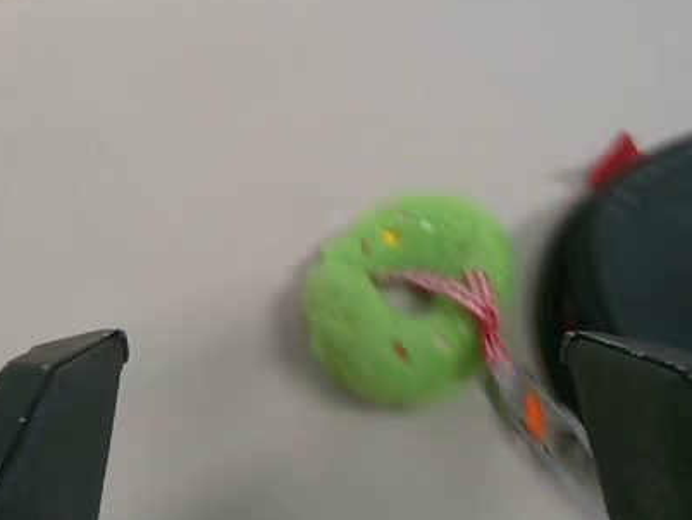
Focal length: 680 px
Determine whether the surface at x=629, y=448 or the surface at x=474, y=403 is closer to the camera.

The surface at x=629, y=448

Is the surface at x=634, y=489 at a shallower depth than the surface at x=355, y=451? Return a boolean.

True

In this image, which is closer: the surface at x=241, y=302 or the surface at x=537, y=408?

The surface at x=537, y=408

